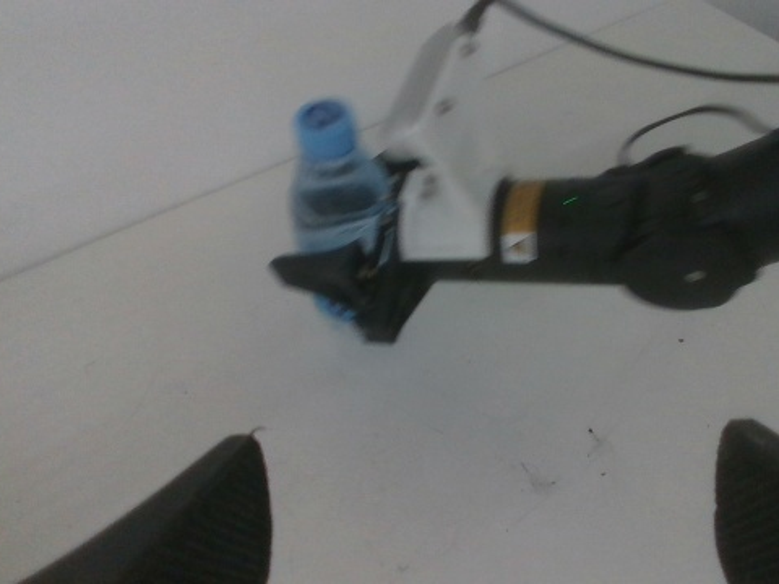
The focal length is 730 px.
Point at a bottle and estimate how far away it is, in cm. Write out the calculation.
Pixel: (341, 184)
Edges: (340, 101), (340, 247)
Size in pixels = 247 - 101 = 146 px
True size ≈ 7.9 cm
Distance from the camera = focal length × true size / size in pixels = 730 × 7.9 / 146 = 39.5 cm
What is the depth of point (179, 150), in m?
0.59
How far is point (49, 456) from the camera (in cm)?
47.2
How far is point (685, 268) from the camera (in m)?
0.34
